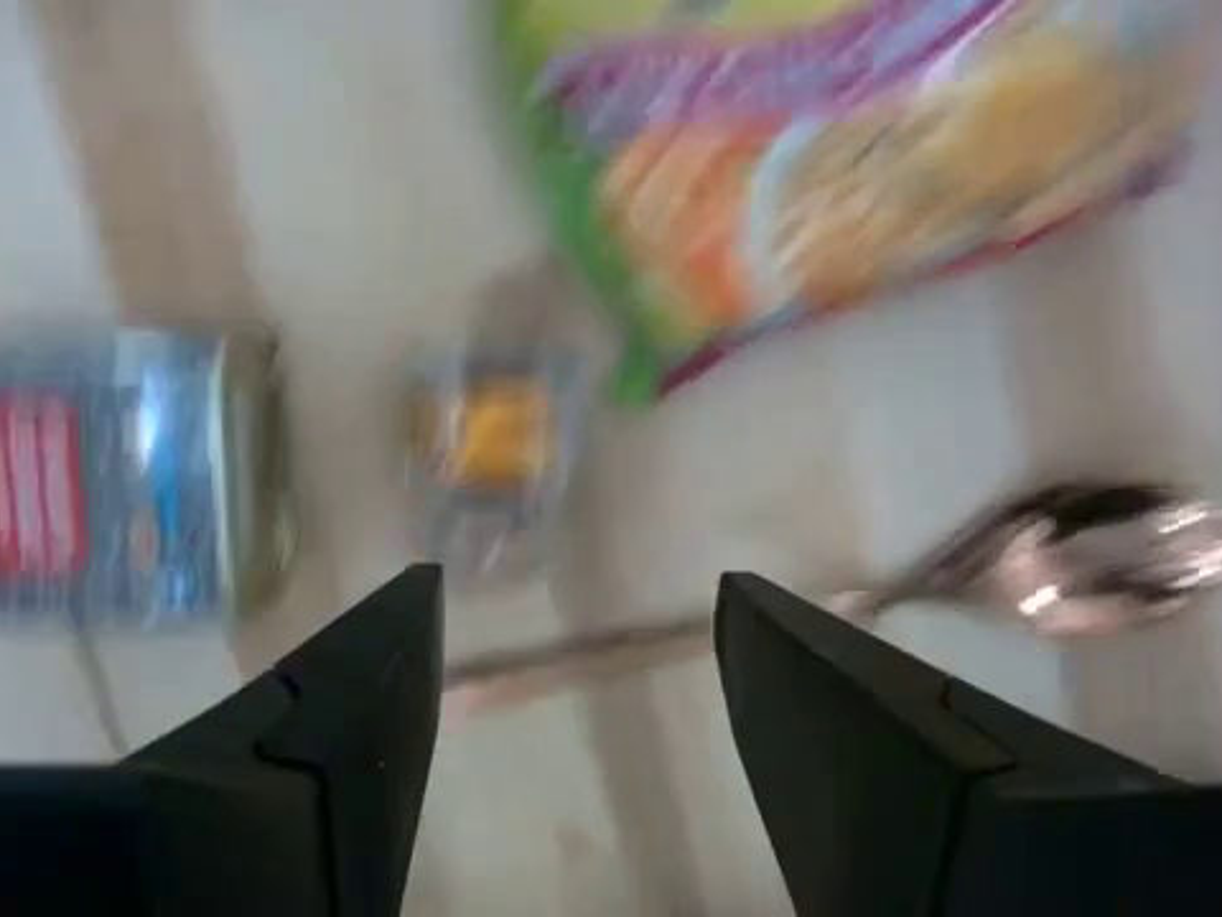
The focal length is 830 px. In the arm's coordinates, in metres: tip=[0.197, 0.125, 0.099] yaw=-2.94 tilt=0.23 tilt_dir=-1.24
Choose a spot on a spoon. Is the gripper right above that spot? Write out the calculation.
Spoon: pixel (1093, 559)
Spot straight below the gripper: (564, 498)
Offset right in the picture ~ 0.137 m
Offset up in the picture ~ -0.018 m
Picture right, in the arm's axes = (cos(yaw), sin(yaw)) = (cos(-2.94), sin(-2.94)) = (-0.980, -0.200)
Picture up, in the arm's axes = (-sin(yaw), cos(yaw)) = (0.200, -0.980)
Move = offset right * picture right + offset up * picture up = 0.137 * (-0.980, -0.200) + (-0.018) * (0.200, -0.980) = (-0.138, -0.010) m
Target = tip + move = (0.197, 0.125) + (-0.138, -0.010) = (0.059, 0.115) m
Distance to move = sqrt((-0.138)**2 + (-0.010)**2) = 0.138 m
Lined up (within 0.02 m)? 0.138 >= 0.02, so no
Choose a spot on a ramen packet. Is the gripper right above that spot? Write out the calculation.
Ramen packet: pixel (808, 151)
Spot straight below the gripper: (564, 498)
Offset right in the picture ~ 0.050 m
Offset up in the picture ~ 0.076 m
Picture right, in the arm's axes = (cos(yaw), sin(yaw)) = (cos(-2.94), sin(-2.94)) = (-0.980, -0.200)
Picture up, in the arm's axes = (-sin(yaw), cos(yaw)) = (0.200, -0.980)
Move = offset right * picture right + offset up * picture up = 0.050 * (-0.980, -0.200) + 0.076 * (0.200, -0.980) = (-0.034, -0.084) m
Target = tip + move = (0.197, 0.125) + (-0.034, -0.084) = (0.163, 0.041) m
Distance to move = sqrt((-0.034)**2 + (-0.084)**2) = 0.091 m
Lined up (within 0.02 m)? 0.091 >= 0.02, so no
